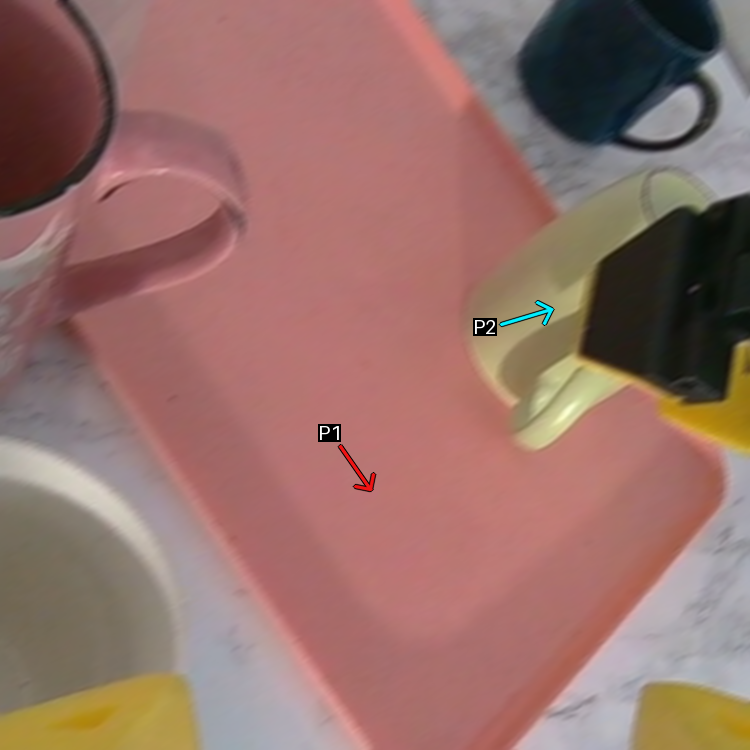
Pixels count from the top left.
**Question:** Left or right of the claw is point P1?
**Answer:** left

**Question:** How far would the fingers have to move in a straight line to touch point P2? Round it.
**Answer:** 28 cm

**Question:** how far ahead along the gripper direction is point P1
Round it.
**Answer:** 21 cm

